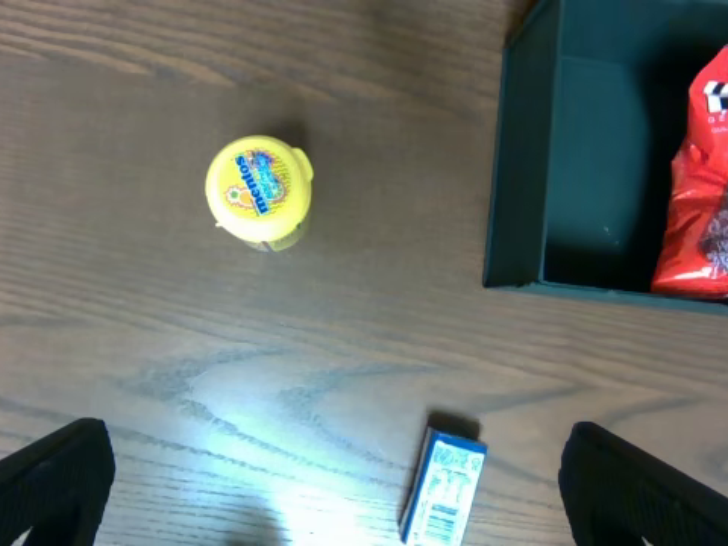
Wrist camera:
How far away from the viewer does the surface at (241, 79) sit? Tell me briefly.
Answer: Close to 349 mm.
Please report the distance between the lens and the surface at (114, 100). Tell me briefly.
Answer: Around 339 mm.
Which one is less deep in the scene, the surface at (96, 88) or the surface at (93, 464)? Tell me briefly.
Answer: the surface at (93, 464)
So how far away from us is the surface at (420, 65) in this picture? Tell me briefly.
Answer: I'd say 364 mm.
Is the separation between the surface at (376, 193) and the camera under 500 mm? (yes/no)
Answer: Yes
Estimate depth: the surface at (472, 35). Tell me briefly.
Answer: That's 369 mm.
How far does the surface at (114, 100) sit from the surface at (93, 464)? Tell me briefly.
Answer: I get 323 mm.
